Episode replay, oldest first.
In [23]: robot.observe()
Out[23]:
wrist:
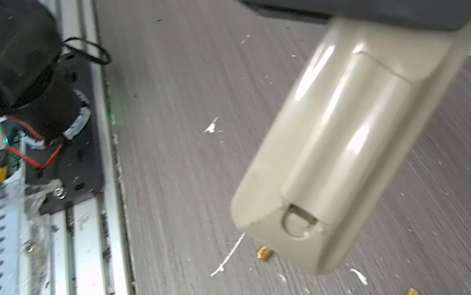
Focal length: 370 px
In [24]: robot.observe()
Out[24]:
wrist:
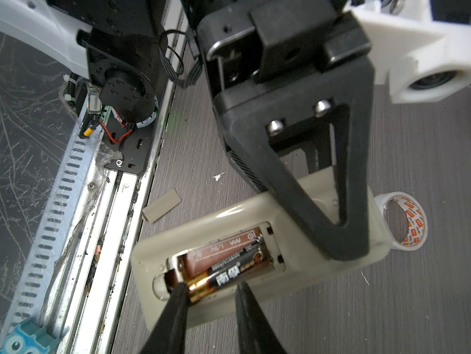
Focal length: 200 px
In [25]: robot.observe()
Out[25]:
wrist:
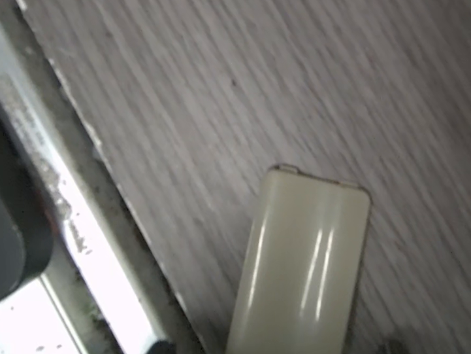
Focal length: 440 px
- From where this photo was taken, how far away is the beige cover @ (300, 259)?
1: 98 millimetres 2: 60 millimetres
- 1
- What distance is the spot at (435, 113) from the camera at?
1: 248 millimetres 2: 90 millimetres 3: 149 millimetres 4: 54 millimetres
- 2
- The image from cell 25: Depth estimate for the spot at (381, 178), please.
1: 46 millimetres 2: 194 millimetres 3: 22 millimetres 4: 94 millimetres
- 4
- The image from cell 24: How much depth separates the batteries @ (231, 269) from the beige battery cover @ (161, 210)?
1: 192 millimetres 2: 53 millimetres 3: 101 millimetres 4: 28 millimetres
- 1
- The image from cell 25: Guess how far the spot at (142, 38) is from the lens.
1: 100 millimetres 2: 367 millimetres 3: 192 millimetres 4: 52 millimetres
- 1
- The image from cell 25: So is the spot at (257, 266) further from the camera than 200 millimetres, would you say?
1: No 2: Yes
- 1
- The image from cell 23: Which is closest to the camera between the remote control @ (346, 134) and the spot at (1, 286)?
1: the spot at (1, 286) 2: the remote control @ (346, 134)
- 2
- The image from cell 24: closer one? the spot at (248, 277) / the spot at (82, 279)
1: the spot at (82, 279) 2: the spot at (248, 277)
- 2
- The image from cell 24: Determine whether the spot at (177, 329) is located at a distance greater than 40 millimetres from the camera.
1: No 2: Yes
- 2
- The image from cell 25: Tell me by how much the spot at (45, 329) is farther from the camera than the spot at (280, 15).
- 22 millimetres.
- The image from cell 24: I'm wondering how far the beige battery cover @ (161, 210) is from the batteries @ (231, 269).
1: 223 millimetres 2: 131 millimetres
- 1
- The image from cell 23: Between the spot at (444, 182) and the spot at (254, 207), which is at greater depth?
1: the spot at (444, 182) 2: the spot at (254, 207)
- 1
